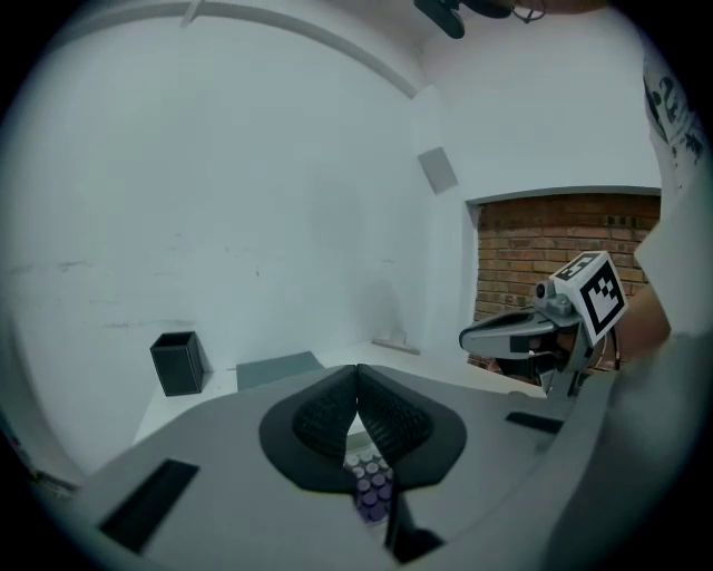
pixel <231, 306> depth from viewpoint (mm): 409
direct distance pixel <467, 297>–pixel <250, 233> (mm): 1109
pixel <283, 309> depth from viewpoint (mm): 498
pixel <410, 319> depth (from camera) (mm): 866
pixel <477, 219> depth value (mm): 918
